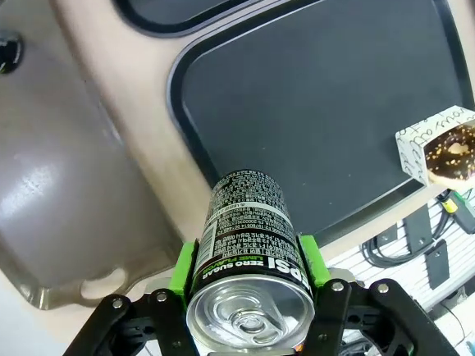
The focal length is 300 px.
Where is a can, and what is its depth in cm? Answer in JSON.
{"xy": [252, 298], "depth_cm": 9.6}
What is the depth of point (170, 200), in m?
0.314
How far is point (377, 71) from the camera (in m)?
0.289
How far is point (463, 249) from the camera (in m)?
0.629
